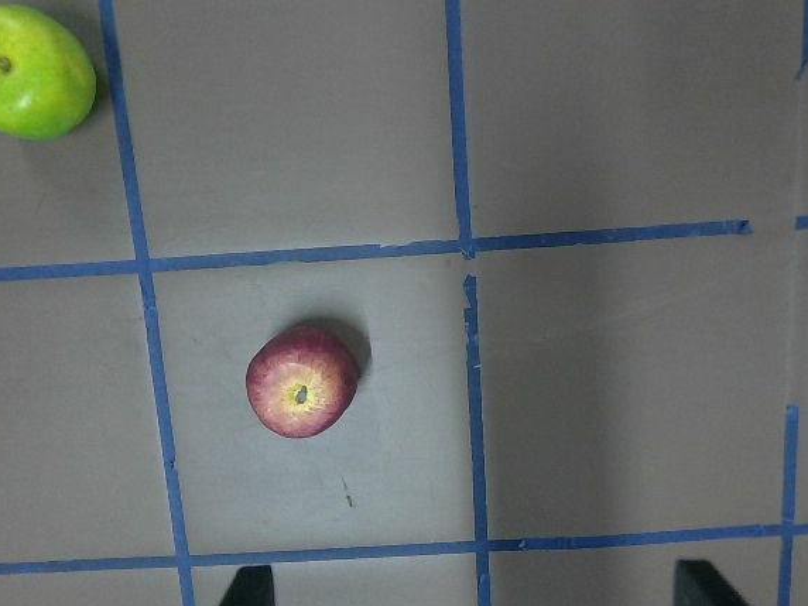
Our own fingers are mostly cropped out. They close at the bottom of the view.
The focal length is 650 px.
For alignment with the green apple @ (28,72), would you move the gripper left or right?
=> left
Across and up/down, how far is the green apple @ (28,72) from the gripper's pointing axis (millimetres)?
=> left by 259 millimetres and up by 196 millimetres
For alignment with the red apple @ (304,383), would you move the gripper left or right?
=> left
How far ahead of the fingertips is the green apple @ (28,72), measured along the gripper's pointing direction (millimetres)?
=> about 270 millimetres
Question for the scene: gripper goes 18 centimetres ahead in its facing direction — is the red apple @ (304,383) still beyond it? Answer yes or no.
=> yes
